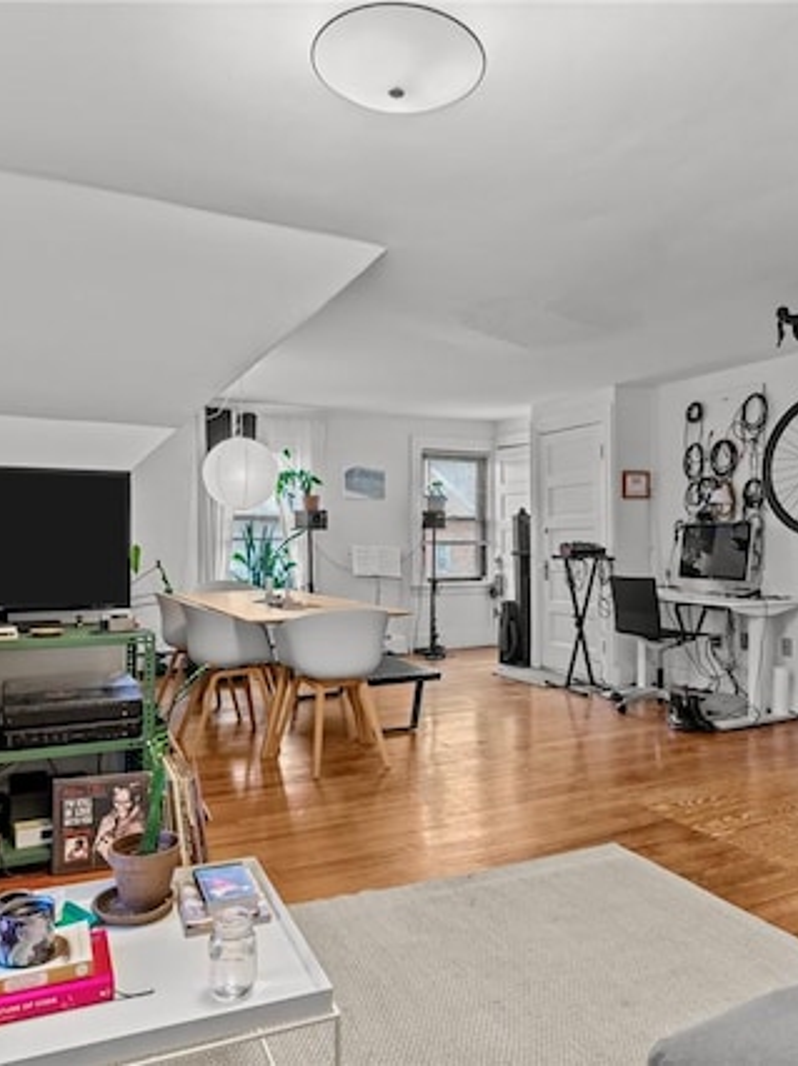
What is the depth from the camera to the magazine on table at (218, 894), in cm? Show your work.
Edges: (176, 914), (270, 901)
True span parallel to the image plane ~ 19.4 cm
Apparent span = sqrt((270 - 176)**2 + (914 - 901)**2) = 95 px
Focal length ~ 810 px
Depth = focal length * true span / apparent span = 810 * 19.4 / 95 = 165.4 cm
